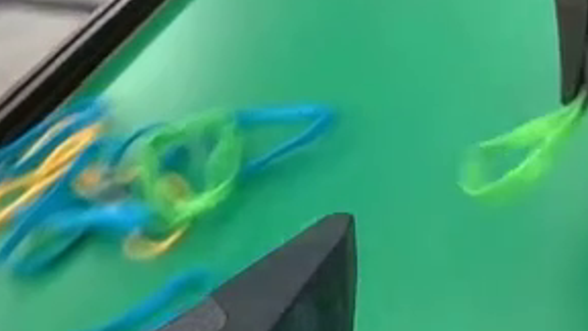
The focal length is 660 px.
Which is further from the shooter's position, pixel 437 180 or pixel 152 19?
pixel 152 19

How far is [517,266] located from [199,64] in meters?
0.247

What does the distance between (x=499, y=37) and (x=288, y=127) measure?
0.127 metres

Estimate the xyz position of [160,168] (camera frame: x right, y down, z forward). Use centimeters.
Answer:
(-6.7, 0.1, 36.6)

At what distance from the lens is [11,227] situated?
1.241ft

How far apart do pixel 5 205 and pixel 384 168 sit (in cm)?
21.0

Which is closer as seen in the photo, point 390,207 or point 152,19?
point 390,207

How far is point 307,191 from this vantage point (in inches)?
12.89

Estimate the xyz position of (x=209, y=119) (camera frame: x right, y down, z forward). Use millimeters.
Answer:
(-42, -24, 361)

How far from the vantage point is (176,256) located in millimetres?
328

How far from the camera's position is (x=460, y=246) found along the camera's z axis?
277 millimetres

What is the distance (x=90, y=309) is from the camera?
325 mm

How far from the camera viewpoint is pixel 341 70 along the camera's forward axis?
1.247 feet

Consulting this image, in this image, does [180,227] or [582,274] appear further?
[180,227]

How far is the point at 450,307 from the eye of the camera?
26.0cm

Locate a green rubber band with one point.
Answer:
[521, 152]

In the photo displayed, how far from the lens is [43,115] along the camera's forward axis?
441 mm

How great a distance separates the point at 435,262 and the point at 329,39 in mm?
178
